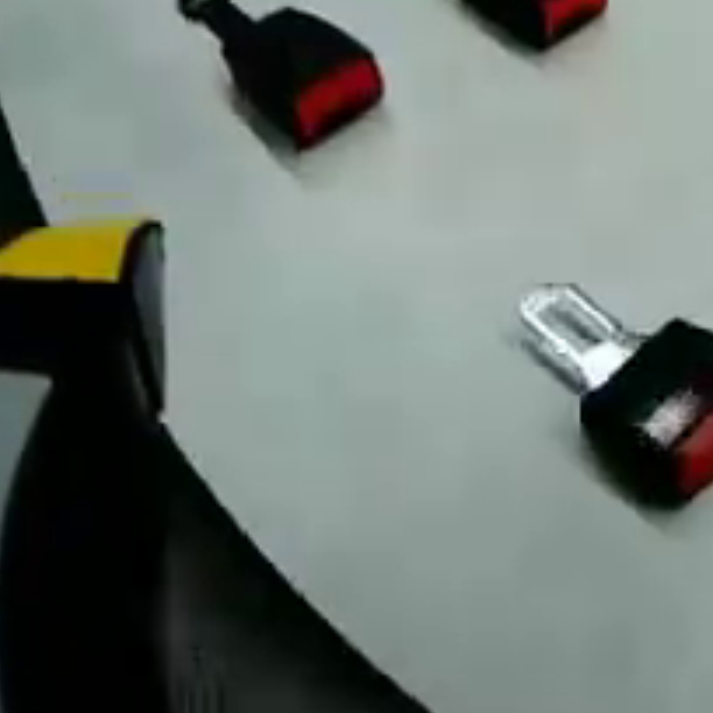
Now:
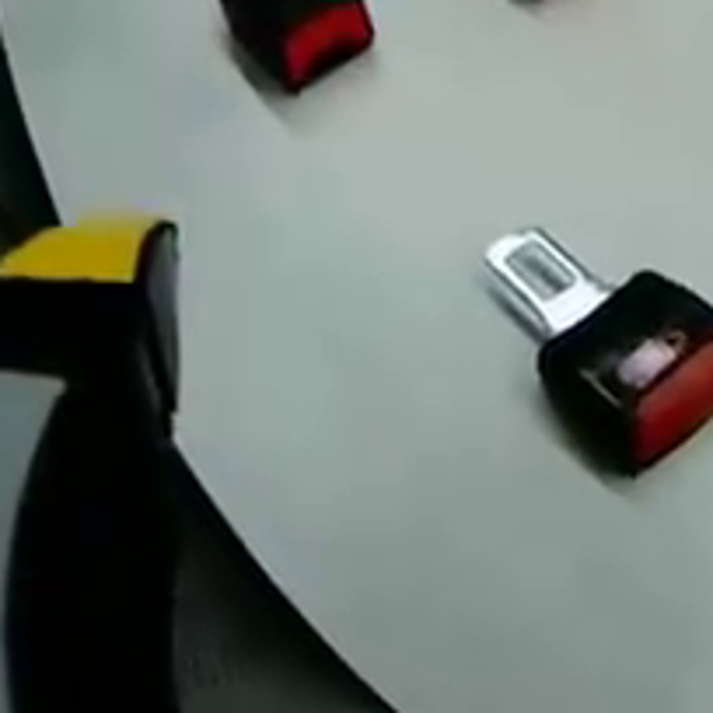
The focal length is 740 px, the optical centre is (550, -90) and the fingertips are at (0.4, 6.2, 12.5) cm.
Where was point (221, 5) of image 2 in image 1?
[224, 57]
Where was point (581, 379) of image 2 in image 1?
[625, 426]
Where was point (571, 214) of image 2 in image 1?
[592, 268]
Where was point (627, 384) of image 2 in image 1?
[668, 428]
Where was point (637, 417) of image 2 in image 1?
[679, 458]
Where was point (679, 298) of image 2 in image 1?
[710, 343]
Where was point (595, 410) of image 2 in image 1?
[638, 453]
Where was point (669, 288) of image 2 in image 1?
[699, 334]
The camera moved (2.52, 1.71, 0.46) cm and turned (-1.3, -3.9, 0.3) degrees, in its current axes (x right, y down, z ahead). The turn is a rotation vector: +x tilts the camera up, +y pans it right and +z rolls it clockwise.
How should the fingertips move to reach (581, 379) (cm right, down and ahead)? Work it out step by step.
Match in image 1: (625, 426)
Lens distortion: too large to triangulate
Estimated depth ~ 16.8 cm
Right of the camera ~ 0.8 cm
Down from the camera ~ 12.5 cm
From the fingertips = (right, down, depth) - fingertips = (0.8, 12.5, 16.8) - (0.4, 6.2, 12.5) = (0.4, 6.3, 4.3) cm
Would the fingertips close on that exact spot? no
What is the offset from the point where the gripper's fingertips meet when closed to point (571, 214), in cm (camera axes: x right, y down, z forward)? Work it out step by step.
Match in image 1: (592, 268)
Lens distortion: significant, but it mostly cancels in the depth
Without the rotation = (592, 268) rotated by (1.3, 3.9, -0.3) degrees = (644, 249)
Shift in x = 644 - 571 = 73 px
Pixels from centre = 644 - 550 = 94 px
Depth = (focal length * move right - pixels from centre * move ahead) / shift = (740 * 2.52 - 94 * 0.46) / 73 = (1864.8 - 43.24) / 73 = 1821.56 / 73 = 25.0 cm
Right of the camera ~ 0.8 cm
Down from the camera ~ 10.9 cm
From the fingertips = (right, down, depth) - fingertips = (0.8, 10.9, 25.0) - (0.4, 6.2, 12.5) = (0.4, 4.7, 12.5) cm
Would the fingertips close on that exact spot? no
